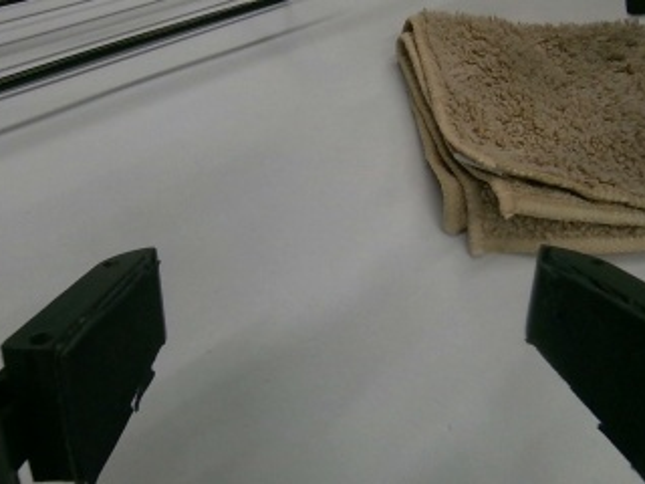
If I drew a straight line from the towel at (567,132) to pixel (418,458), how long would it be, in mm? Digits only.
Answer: 149
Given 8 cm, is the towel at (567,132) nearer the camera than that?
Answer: No
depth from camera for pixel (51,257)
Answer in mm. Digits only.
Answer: 141
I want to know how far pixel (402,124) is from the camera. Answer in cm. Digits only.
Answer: 19.8
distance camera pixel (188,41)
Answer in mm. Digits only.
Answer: 214
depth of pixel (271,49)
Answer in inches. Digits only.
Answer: 8.6
